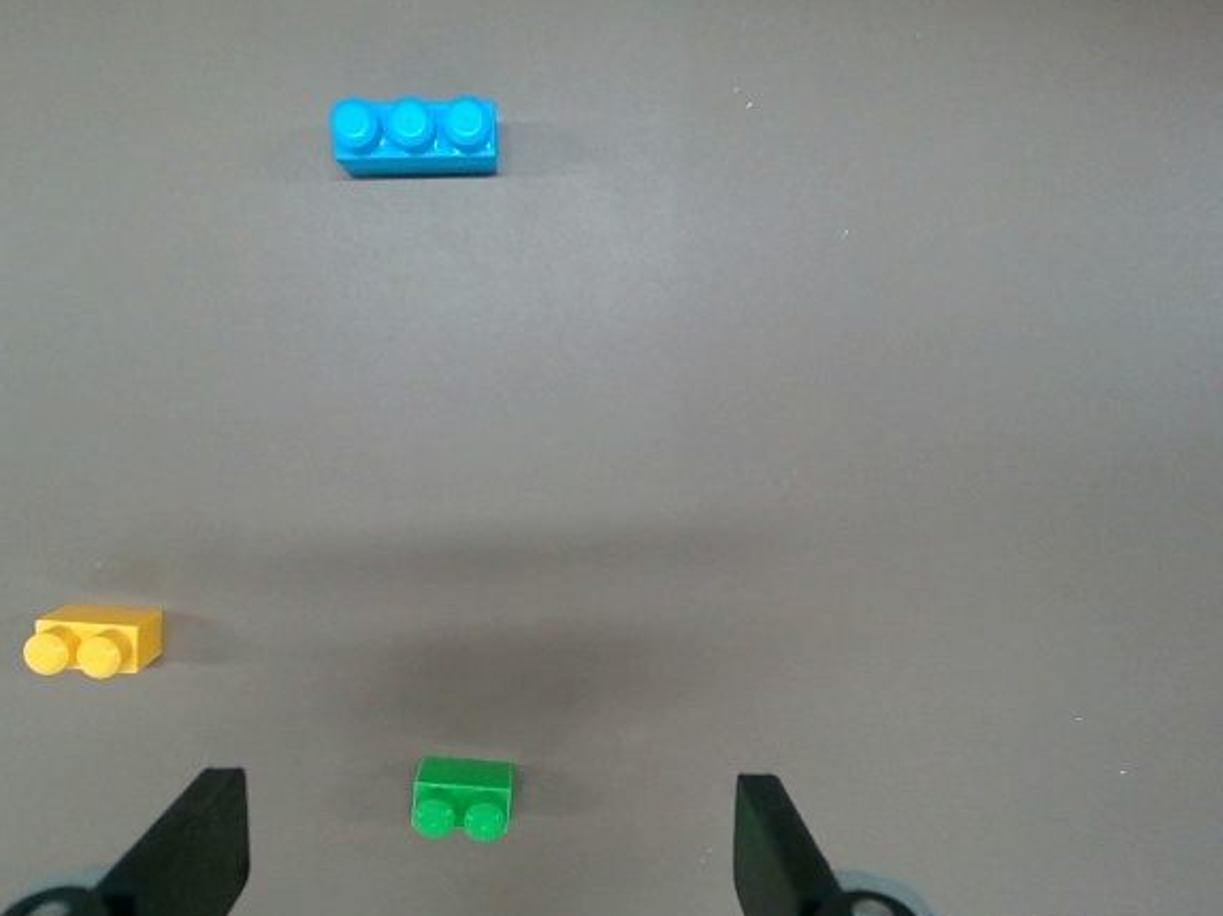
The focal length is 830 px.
### If the robot collected items in top-down order as shown in the photo, which of the block @ (410, 137) or the green brick @ (459, 793) would be collected later?
Options: the block | the green brick
the green brick

### Cropping in from just one edge, from which edge, bottom or top, would the block @ (410, 137) survive longer than the green brick @ (459, 793)?
Options: bottom | top
bottom

